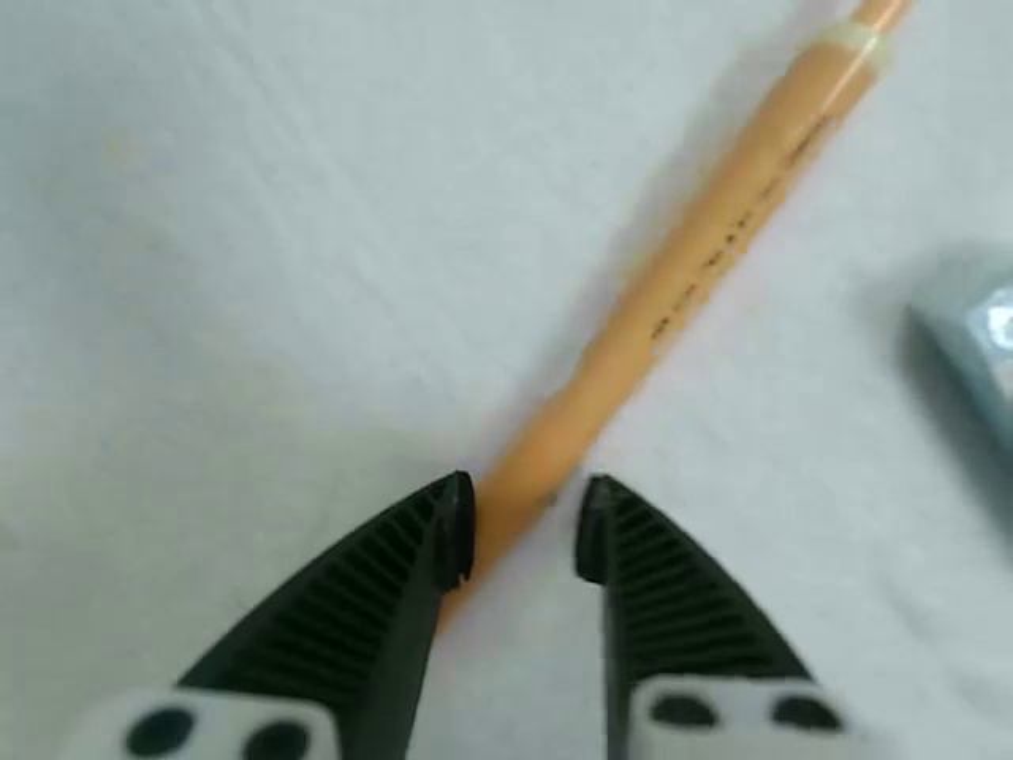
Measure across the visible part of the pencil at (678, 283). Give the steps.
Real span ≈ 1.3 cm
Endpoints: (646, 259), (704, 303)
Apparent span = sqrt((704 - 646)^2 + (303 - 259)^2) = 73 px
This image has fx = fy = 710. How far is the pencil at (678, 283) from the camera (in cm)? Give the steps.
Distance from the camera = focal length * real span / apparent span = 710 * 1.3 / 73 = 12.6 cm
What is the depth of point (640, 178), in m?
0.132
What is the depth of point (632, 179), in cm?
13.2
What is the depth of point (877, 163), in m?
0.126
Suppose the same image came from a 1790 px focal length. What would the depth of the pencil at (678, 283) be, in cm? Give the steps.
Distance from the camera = focal length * real span / apparent span = 1790 * 1.3 / 73 = 31.9 cm
